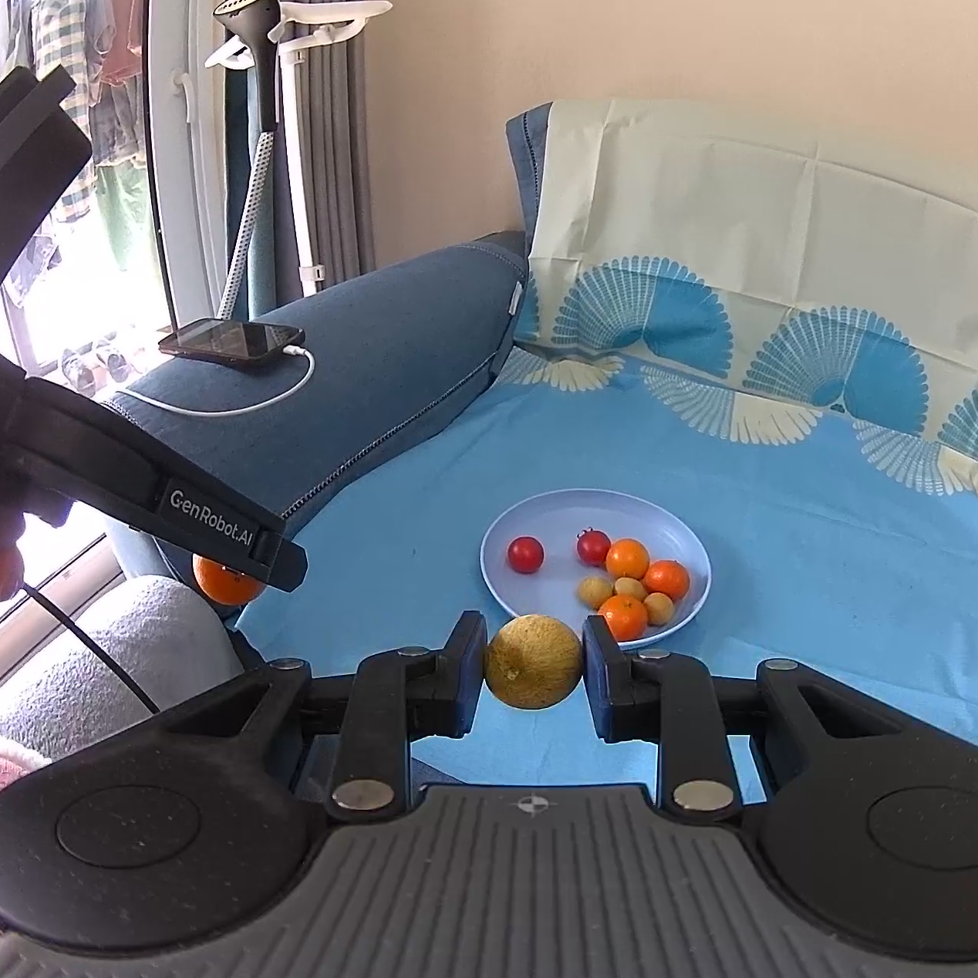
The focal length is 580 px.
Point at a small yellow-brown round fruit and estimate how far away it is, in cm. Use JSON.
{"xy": [534, 662], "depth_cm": 12.5}
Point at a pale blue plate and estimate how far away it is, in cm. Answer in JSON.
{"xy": [556, 516], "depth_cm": 54.5}
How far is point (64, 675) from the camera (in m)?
0.268
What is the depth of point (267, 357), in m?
0.463
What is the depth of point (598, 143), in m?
0.716
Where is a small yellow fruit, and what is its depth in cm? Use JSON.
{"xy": [595, 589], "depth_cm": 45.2}
